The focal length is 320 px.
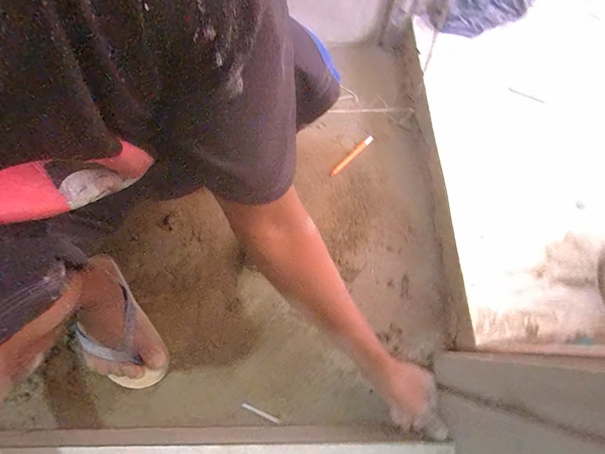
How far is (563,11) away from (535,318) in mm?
779

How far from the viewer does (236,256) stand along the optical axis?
61.2 cm

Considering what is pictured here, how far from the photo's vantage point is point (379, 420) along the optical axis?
48.9 centimetres

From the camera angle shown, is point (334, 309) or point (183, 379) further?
point (183, 379)

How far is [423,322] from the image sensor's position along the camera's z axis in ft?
1.80

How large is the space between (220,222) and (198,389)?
0.975 ft

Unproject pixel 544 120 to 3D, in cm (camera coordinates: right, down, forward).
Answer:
(79.6, -35.1, 104.0)

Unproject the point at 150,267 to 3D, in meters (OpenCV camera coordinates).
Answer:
(-0.292, 0.078, 0.608)

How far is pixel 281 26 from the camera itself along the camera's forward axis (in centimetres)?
21.2

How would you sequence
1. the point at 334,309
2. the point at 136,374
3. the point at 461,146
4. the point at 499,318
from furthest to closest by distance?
1. the point at 461,146
2. the point at 136,374
3. the point at 499,318
4. the point at 334,309

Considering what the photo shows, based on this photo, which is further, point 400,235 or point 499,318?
point 400,235

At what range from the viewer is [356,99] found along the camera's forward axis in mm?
759

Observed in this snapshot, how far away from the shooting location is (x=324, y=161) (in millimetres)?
694

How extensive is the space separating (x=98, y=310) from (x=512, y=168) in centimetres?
142.4

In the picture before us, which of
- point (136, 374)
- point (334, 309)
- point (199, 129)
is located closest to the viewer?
point (199, 129)

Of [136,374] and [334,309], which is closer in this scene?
[334,309]

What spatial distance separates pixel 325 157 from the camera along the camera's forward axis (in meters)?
0.70

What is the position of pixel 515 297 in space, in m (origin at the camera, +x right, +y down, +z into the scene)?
(0.328, 0.108, 0.487)

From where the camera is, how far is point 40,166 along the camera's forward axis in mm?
227

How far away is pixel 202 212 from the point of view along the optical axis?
2.082 ft

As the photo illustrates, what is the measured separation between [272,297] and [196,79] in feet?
1.37

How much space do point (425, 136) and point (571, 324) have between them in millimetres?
405

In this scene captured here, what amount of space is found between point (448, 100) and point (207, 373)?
1287mm
